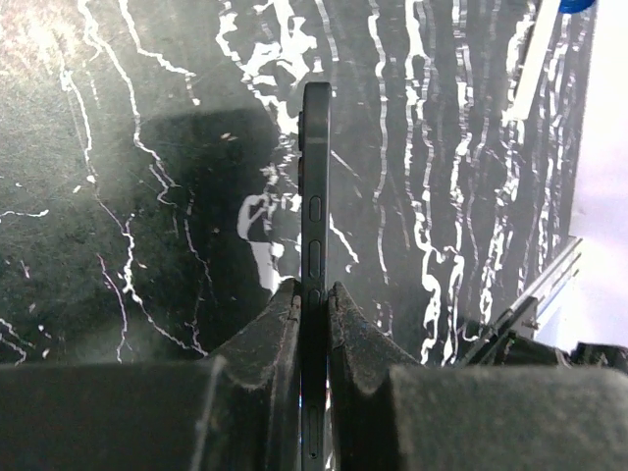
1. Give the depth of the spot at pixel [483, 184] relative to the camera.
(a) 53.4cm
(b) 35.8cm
(b)
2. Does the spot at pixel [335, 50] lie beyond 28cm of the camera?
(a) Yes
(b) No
(b)
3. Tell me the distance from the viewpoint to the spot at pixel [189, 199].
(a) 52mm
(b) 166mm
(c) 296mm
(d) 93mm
(b)
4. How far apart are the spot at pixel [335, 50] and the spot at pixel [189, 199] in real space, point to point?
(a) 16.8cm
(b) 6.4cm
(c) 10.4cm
(c)
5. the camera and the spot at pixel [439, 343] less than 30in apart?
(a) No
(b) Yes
(b)
